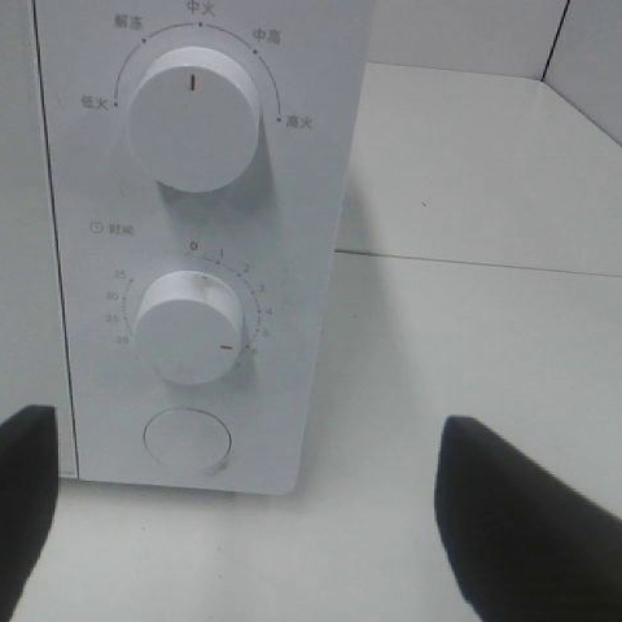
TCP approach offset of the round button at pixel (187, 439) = 12.3 centimetres
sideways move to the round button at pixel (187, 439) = 2.5 centimetres to the left
